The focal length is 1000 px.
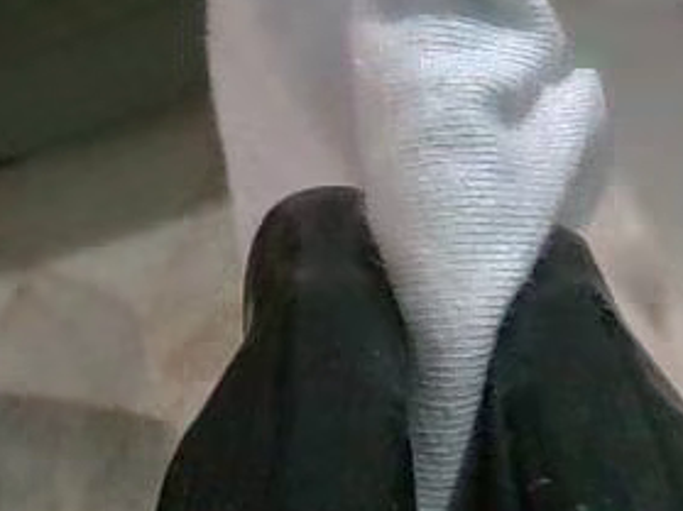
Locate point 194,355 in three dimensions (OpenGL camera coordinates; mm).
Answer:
(-140, -95, -948)

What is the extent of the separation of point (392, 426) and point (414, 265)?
1.3 cm

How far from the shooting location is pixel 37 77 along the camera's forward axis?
88.9cm

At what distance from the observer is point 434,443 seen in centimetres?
6.9

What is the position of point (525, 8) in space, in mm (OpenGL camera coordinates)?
(15, 20, -78)

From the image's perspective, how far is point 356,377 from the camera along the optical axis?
6.3cm

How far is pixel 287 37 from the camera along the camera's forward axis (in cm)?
9.8

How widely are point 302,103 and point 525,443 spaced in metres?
0.051

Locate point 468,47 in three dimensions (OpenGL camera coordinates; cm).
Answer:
(1.0, 1.6, -7.5)

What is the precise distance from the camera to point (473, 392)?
0.069 m

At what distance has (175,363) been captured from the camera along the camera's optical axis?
0.950 m

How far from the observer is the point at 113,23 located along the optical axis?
84.2cm

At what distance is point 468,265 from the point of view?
0.069 metres

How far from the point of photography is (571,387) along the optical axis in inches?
2.52
